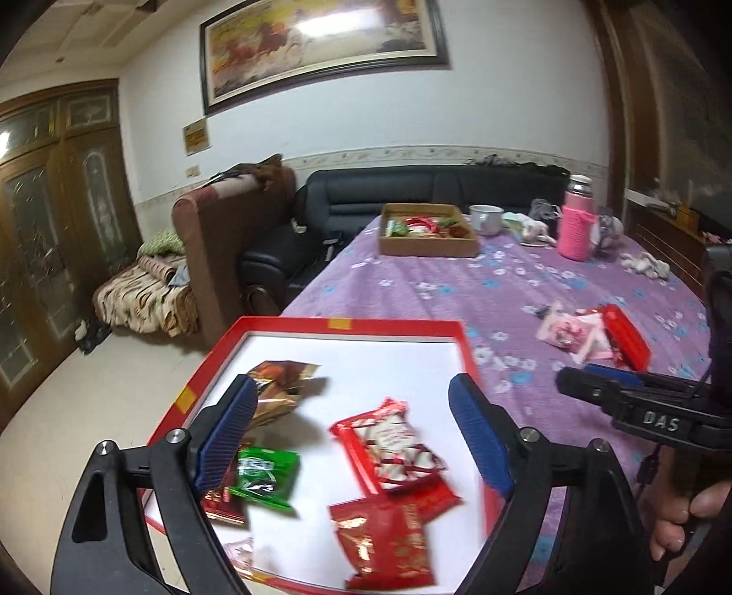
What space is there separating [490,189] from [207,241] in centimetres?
152.5

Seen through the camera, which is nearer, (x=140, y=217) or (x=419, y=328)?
(x=419, y=328)

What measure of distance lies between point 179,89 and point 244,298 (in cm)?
214.2

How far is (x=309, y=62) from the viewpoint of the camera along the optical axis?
140.8 centimetres

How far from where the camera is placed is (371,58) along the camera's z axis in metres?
1.318

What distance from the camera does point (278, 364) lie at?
0.770 ft

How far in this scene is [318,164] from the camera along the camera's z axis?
1812 millimetres

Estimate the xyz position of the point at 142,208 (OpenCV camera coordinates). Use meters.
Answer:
(-2.353, -1.030, 2.385)

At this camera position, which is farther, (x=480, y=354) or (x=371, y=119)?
(x=371, y=119)

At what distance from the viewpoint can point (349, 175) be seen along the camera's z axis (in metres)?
1.623

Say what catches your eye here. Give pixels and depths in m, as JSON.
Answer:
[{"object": "red-and-white snack packet", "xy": [392, 443], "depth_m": 0.159}, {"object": "green packet", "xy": [264, 475], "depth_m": 0.158}, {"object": "red tray", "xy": [394, 326], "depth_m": 0.301}, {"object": "brown packet", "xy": [279, 389], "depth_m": 0.202}]

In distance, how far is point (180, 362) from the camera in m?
1.449

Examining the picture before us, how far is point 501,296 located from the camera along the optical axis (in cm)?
38.2

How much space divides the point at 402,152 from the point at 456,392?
6.082ft

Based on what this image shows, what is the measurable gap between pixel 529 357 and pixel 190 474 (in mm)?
323

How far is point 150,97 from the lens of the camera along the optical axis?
5.583 ft

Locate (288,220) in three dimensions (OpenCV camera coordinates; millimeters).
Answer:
(-415, -517, 1761)

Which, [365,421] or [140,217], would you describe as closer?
[365,421]
